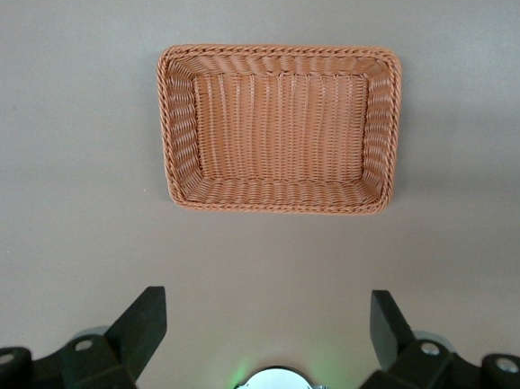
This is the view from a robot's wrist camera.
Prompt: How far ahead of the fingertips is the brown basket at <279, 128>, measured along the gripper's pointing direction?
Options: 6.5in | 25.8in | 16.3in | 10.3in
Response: 16.3in

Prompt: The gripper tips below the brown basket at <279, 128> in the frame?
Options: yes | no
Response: yes

